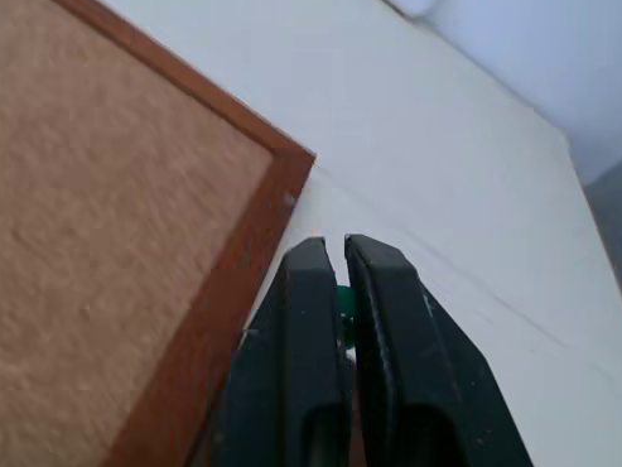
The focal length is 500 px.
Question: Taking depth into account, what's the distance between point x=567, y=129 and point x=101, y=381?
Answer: Around 65.2 centimetres

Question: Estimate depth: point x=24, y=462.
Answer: Around 10.7 centimetres

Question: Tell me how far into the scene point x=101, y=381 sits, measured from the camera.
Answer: Around 12.6 centimetres

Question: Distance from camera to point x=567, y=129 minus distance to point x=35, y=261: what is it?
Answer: Around 49.8 centimetres

